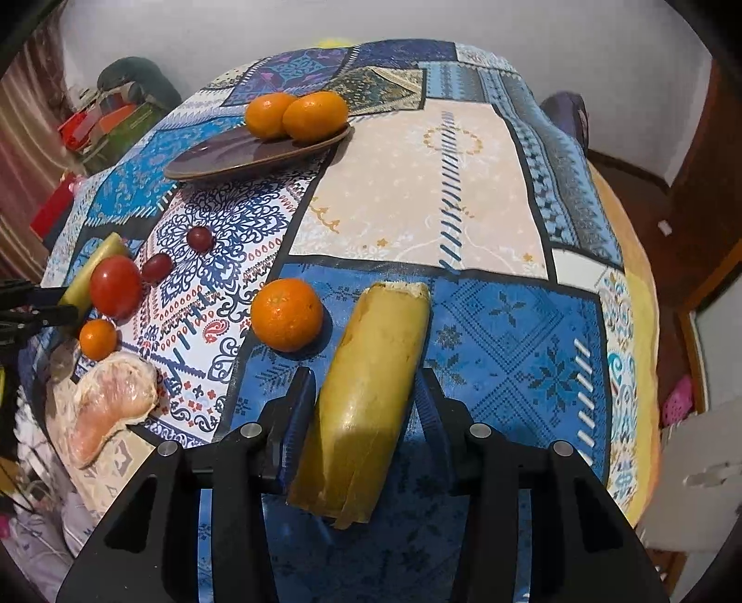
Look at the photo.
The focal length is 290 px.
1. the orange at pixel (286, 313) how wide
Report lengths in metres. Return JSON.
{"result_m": 0.037}
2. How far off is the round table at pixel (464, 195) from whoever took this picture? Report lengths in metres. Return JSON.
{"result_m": 0.183}
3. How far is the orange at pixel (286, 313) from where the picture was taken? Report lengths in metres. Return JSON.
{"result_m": 0.130}
